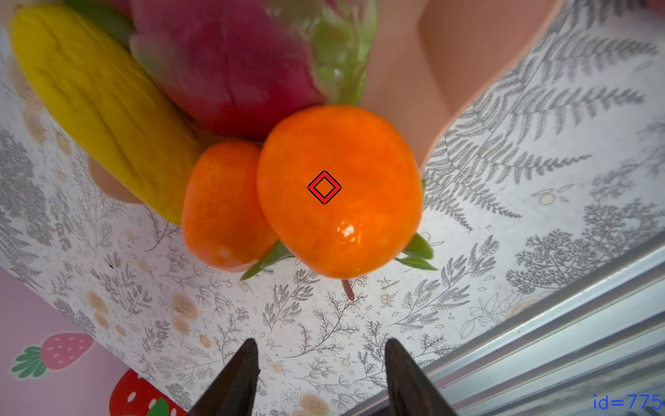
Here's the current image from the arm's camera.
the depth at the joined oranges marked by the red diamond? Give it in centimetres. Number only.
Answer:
7.5
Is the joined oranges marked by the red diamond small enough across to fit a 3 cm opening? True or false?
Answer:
False.
